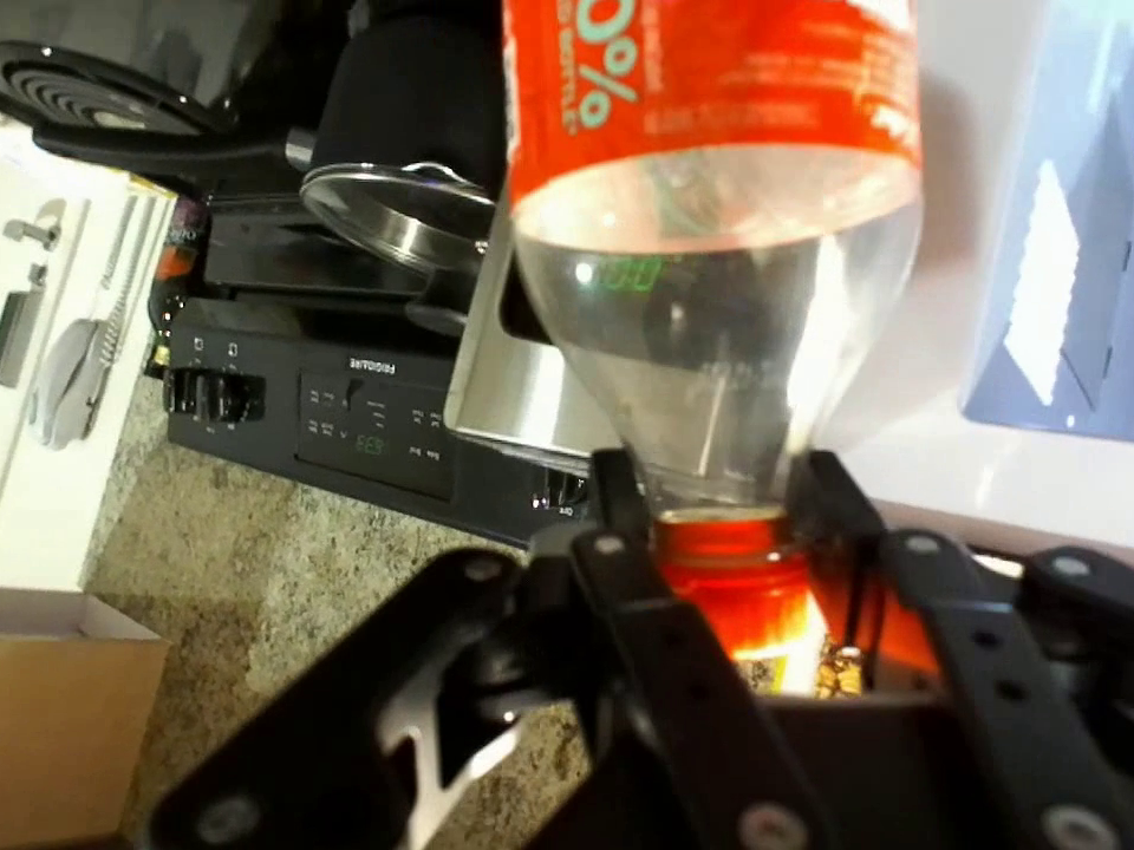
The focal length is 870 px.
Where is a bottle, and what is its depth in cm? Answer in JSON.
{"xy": [714, 184], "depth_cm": 13.5}
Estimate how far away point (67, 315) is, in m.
1.51
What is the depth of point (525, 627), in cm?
11.8
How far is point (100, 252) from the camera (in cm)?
148.9
